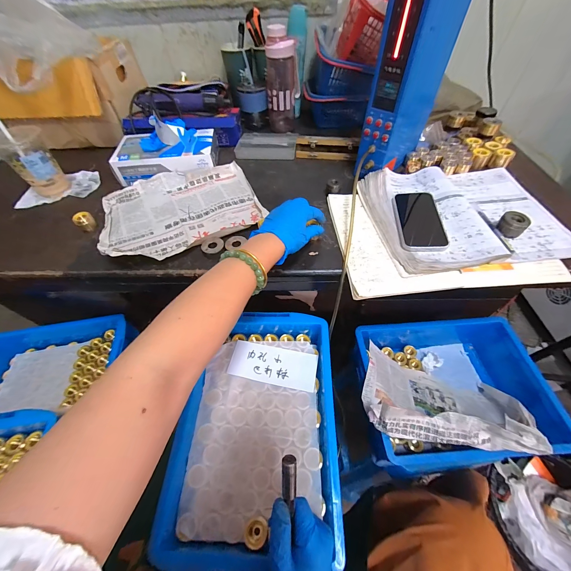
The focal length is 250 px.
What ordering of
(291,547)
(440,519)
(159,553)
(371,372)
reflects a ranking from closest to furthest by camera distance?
(291,547)
(159,553)
(440,519)
(371,372)

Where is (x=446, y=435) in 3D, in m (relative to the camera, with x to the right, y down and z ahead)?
(0.264, 0.246, 0.415)

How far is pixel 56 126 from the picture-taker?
2.152 ft

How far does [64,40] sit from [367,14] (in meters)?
0.65

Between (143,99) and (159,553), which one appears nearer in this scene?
(159,553)

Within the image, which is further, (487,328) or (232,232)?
(487,328)

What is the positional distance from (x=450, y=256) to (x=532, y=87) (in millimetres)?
809

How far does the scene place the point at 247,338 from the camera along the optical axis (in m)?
0.52

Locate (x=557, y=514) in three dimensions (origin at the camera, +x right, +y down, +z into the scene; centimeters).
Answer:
(66.0, 55.7, 61.6)

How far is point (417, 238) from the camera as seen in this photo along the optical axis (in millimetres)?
856

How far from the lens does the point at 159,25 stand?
2.220 feet

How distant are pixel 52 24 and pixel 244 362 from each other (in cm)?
85.0

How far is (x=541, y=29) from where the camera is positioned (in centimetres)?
67.1

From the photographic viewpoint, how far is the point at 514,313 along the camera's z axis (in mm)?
1172

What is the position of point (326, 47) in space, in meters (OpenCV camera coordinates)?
(0.096, -0.558, 0.596)

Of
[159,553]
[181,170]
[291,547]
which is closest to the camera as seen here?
[291,547]

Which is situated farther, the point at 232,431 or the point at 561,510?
the point at 561,510

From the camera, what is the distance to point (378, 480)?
559 millimetres

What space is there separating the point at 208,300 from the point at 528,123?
46.89 inches

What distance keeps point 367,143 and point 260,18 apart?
47.4 centimetres

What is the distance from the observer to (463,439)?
0.41 metres

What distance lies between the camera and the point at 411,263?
0.41 metres

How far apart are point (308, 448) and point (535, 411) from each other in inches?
18.64
